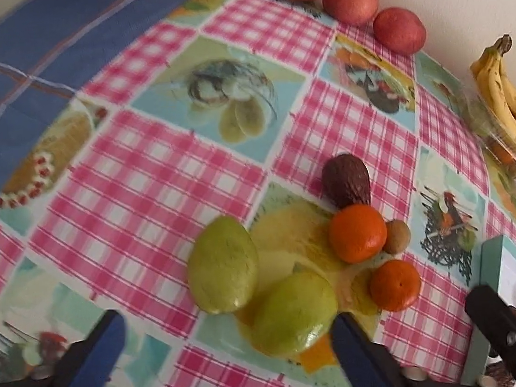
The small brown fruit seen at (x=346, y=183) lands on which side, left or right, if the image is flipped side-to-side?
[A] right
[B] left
[B] left
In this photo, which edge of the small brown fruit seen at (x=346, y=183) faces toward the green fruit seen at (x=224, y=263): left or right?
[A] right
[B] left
[B] left
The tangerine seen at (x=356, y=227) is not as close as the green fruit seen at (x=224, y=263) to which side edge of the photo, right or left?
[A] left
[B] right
[A] left
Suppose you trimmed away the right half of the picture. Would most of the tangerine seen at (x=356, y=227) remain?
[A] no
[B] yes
[A] no
